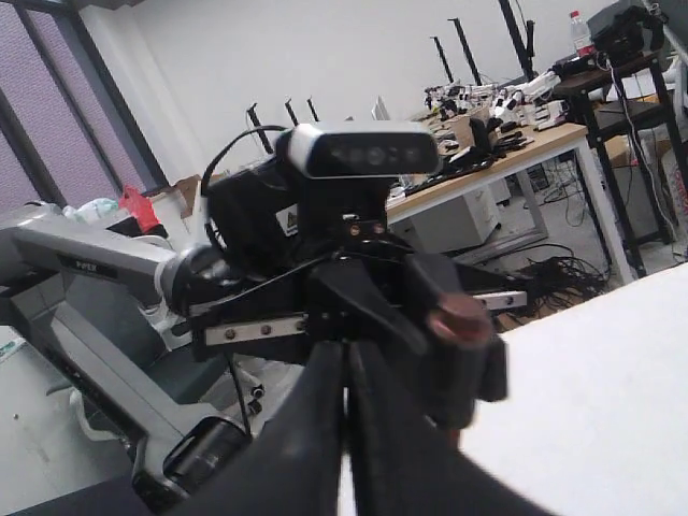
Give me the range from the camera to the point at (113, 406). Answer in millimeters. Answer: The camera is 535 mm from the point at (113, 406).
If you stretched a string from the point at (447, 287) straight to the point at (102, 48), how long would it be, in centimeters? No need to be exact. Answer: I get 493 cm.
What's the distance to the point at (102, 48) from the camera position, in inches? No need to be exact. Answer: I'd say 174 in.
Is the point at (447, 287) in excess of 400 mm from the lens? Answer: no
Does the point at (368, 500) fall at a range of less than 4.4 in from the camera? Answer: yes
